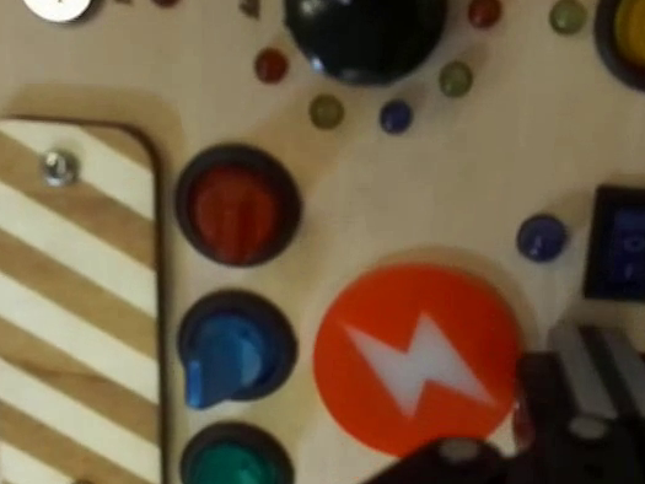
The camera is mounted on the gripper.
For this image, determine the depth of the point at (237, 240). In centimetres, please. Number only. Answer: 16.4
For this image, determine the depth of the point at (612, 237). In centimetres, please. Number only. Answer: 15.5
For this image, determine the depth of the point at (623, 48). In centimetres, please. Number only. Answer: 14.6
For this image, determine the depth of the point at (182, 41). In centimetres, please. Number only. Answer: 15.9
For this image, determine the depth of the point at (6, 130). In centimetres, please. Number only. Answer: 16.5
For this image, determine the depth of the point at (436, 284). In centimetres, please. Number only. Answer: 16.2
